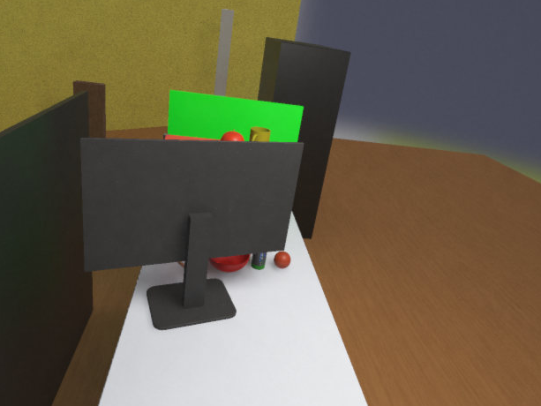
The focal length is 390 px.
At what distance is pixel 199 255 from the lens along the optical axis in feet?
3.230

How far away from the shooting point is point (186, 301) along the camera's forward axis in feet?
3.386

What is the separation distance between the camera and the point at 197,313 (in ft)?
3.385

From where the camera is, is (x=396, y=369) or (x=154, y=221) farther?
(x=396, y=369)

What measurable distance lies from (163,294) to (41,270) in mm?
465

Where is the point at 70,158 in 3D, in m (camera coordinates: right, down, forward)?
(-0.725, -0.161, 1.386)

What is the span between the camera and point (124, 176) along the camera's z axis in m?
0.846

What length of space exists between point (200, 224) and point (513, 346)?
2068mm

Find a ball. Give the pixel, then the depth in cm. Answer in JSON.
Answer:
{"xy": [281, 259], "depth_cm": 126.6}

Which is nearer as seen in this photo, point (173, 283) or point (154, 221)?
point (154, 221)

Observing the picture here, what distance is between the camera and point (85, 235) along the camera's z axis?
34.20 inches

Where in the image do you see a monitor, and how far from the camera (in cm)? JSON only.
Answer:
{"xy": [184, 213], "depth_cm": 94.6}

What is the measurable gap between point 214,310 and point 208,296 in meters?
0.056

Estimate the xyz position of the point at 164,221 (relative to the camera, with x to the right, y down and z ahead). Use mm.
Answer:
(-256, 45, 934)

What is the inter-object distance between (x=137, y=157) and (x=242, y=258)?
562 millimetres

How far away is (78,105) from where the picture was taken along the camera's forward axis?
4.621ft

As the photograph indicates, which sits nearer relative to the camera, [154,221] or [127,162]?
[127,162]

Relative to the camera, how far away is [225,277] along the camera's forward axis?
3.963 ft

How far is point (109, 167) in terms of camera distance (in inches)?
32.46
